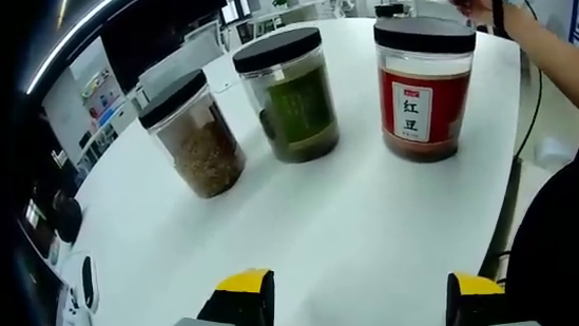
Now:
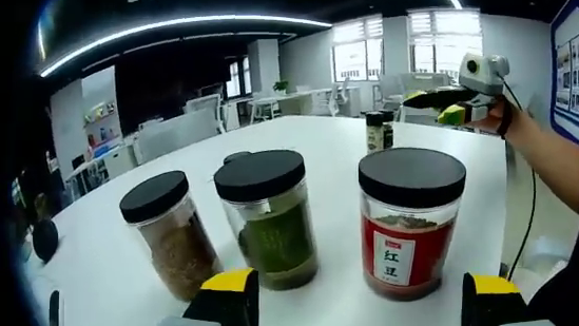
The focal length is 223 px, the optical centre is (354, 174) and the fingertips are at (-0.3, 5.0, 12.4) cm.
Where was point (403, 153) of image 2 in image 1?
[416, 19]
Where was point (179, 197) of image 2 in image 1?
[197, 88]
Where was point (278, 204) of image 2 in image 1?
[297, 68]
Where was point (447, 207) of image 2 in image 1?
[461, 58]
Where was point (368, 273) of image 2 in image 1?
[388, 133]
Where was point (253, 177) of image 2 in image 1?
[269, 45]
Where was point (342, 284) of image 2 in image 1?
[362, 151]
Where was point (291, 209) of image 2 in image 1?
[310, 73]
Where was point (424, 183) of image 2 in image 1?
[438, 31]
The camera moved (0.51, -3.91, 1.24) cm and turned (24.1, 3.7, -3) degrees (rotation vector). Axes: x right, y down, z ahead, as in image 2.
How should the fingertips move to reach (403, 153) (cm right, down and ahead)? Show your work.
In image 1: (416, 19)
Lens distortion: too large to triangulate
Depth by eye ~ 18.5 cm
Right of the camera = (x - centre x) * depth / focal length = (403 - 354) * 18.5 / 223 = 4.1 cm
Down from the camera = (y - centre y) * depth / focal length = (153 - 174) * 18.5 / 223 = -1.7 cm
From the fingertips = (right, down, depth) - fingertips = (4.1, -1.7, 18.5) - (-0.3, 5.0, 12.4) = (4.4, -6.7, 6.1) cm
Between the fingers? no
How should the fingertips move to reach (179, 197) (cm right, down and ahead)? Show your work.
In image 1: (197, 88)
Lens distortion: too large to triangulate
Depth by eye ~ 15.0 cm
Right of the camera ~ -15.3 cm
Down from the camera ~ 2.0 cm
From the fingertips = (right, down, depth) - fingertips = (-15.3, 2.0, 15.0) - (-0.3, 5.0, 12.4) = (-15.0, -3.0, 2.6) cm
Between the fingers? no
